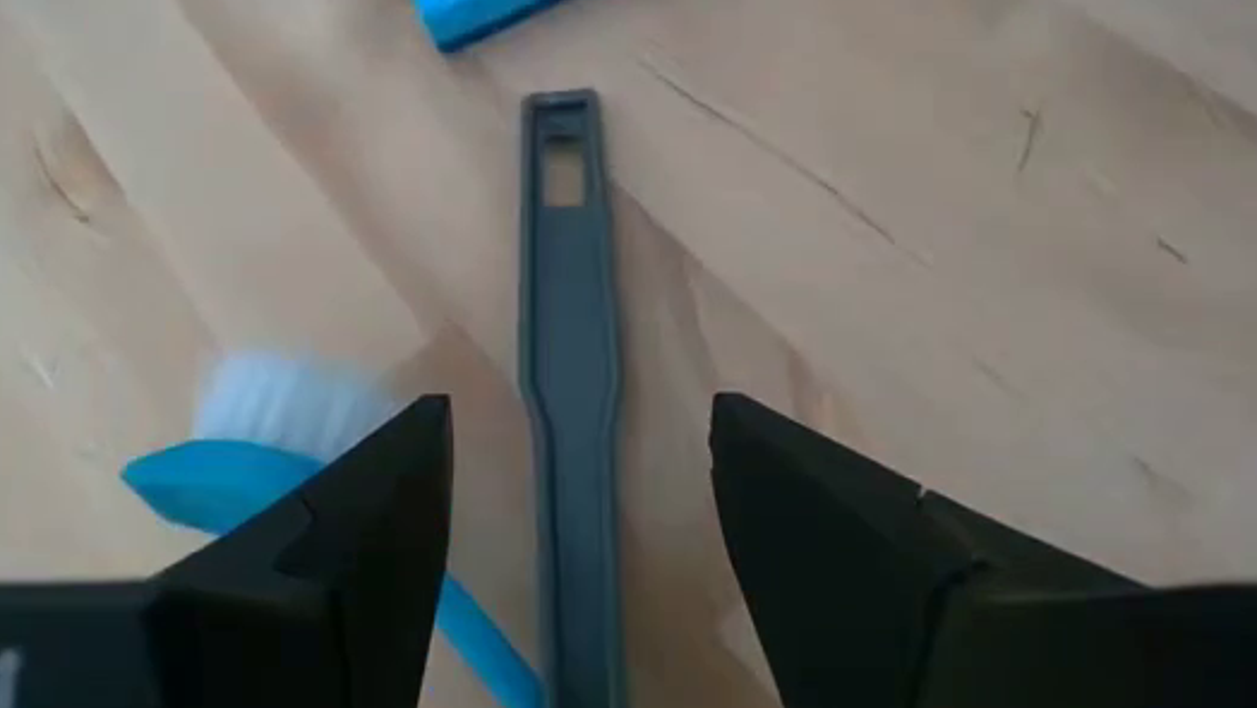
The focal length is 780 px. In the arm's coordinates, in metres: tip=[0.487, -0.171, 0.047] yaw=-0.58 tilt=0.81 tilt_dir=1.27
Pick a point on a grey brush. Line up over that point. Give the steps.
Grey brush: pixel (567, 390)
Spot straight below the gripper: (636, 491)
Offset right in the picture ≈ -0.011 m
Offset up in the picture ≈ 0.019 m
Picture right, in the arm's axes = (cos(yaw), sin(yaw)) = (cos(-0.58), sin(-0.58)) = (0.836, -0.548)
Picture up, in the arm's axes = (-sin(yaw), cos(yaw)) = (0.548, 0.836)
Move = offset right × picture right + offset up × picture up = -0.011 × (0.836, -0.548) + 0.019 × (0.548, 0.836) = (0.001, 0.022) m
Target = tip + move = (0.487, -0.171) + (0.001, 0.022) = (0.488, -0.149) m
Distance to move = √(0.001² + 0.022²) = 0.022 m
Already lined up (within 0.02 m)? 0.022 ≥ 0.02, so no
